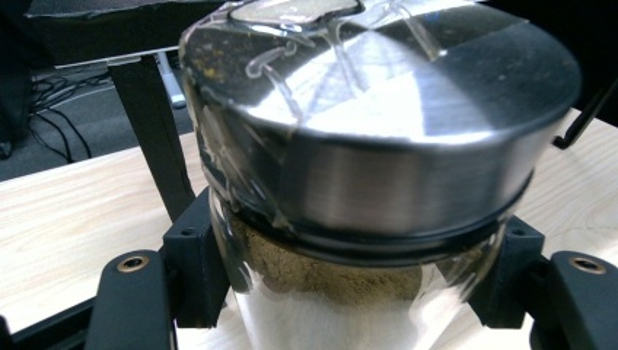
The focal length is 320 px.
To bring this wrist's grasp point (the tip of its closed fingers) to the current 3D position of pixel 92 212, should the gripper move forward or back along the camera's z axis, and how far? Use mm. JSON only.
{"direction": "forward", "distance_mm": 206}

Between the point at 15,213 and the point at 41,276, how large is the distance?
0.10 meters

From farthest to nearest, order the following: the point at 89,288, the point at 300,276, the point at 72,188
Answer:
1. the point at 72,188
2. the point at 89,288
3. the point at 300,276

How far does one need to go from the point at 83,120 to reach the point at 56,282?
1456mm

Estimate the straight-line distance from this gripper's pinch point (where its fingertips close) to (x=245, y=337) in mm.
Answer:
174

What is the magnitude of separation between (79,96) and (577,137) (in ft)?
6.33

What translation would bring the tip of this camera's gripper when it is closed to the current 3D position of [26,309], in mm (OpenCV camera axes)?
(-229, 97, 131)

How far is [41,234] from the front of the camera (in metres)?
0.30

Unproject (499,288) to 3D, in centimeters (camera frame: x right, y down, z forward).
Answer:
(4.4, 2.6, 7.3)

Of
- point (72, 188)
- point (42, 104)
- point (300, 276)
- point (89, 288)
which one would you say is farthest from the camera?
point (42, 104)

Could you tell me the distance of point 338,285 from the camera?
5.9cm

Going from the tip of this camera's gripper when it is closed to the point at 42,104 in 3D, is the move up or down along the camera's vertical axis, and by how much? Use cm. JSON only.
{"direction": "up", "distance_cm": 34.9}

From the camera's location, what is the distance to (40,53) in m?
1.58

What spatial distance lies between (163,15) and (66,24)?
3.0 centimetres

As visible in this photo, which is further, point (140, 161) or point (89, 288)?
point (140, 161)

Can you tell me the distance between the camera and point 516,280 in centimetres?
7.3

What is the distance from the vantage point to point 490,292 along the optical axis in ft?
0.24

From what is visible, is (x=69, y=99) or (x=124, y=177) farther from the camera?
(x=69, y=99)

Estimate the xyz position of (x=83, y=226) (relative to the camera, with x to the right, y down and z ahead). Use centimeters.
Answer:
(-22.0, 5.0, 30.6)

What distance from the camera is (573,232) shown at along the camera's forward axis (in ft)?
1.05

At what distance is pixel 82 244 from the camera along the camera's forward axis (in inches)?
11.44

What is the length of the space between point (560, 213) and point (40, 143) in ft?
5.53

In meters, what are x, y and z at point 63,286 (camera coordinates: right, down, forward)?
(-0.203, 0.092, 0.259)

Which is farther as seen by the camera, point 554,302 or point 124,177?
point 124,177

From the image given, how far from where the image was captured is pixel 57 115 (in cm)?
144.9

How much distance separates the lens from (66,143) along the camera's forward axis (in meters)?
1.30

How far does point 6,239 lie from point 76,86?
173.0cm
